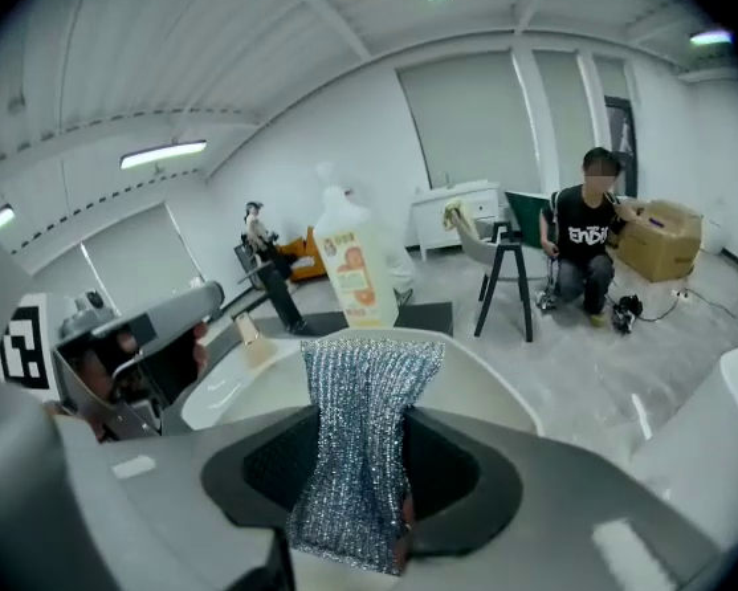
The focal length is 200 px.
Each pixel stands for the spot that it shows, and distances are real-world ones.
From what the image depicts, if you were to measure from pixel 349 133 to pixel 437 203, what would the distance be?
5.153ft

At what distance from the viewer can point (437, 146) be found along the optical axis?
7.218 feet

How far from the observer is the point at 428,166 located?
2368 millimetres

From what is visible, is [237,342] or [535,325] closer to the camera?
[237,342]

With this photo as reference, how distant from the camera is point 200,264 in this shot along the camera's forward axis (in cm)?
311.1

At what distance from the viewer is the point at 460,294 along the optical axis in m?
1.672

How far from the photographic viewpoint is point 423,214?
2.230 meters

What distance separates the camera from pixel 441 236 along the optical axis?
2.308 meters

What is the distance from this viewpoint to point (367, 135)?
2.304m

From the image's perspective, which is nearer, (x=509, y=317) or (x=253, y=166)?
(x=509, y=317)

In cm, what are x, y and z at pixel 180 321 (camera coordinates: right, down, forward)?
(-14.8, 1.8, 12.0)

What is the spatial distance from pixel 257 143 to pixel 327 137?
127.1cm

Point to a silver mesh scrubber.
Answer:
(363, 422)

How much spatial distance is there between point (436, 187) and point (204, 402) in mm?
3027

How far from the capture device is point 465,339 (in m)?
1.216

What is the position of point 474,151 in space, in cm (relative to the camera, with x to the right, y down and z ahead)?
(134.4, -183.2, 209.8)

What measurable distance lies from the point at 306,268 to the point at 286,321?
8.464 ft

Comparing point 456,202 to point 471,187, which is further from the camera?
point 471,187
